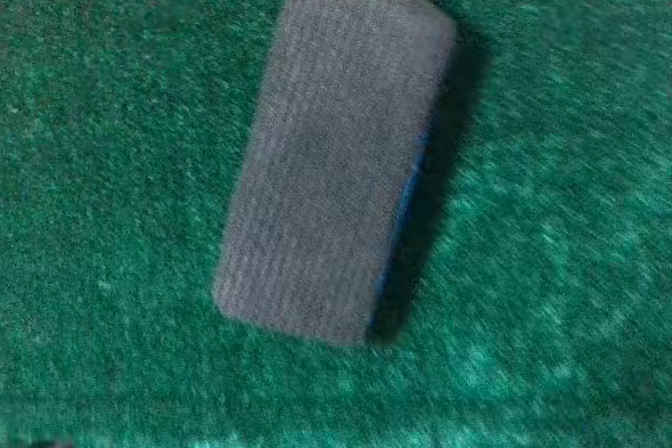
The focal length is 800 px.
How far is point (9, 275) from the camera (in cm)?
30.0
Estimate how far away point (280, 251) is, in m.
0.260
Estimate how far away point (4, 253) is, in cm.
29.9
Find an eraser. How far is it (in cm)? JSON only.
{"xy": [361, 49], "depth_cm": 25.4}
